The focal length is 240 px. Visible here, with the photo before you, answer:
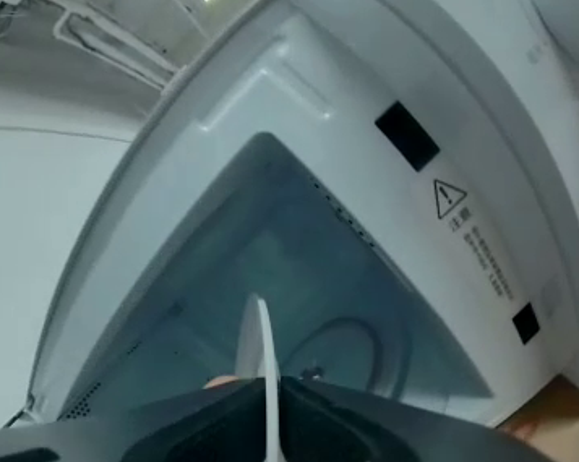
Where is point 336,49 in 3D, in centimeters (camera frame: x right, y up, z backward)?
(1.5, 5.8, -7.0)

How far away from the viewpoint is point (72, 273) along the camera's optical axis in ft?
0.292

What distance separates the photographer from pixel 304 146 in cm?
7.8

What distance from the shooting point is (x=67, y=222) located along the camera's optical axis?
0.671 meters

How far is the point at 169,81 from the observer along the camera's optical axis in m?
2.131

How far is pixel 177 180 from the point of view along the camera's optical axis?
0.080 m

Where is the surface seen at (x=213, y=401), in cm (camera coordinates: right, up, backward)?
(-2.6, -5.7, -6.9)

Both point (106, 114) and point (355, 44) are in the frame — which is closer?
point (355, 44)

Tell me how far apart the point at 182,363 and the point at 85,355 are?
0.254m

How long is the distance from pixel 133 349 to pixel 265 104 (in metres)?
0.332

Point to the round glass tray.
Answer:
(334,347)

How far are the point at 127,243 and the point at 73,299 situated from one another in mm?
48

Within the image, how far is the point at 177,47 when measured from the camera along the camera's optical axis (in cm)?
284.8

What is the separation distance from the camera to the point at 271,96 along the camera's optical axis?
7.4cm

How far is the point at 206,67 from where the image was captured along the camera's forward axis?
0.237ft

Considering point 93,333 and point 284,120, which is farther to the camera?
point 93,333

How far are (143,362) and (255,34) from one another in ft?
1.168
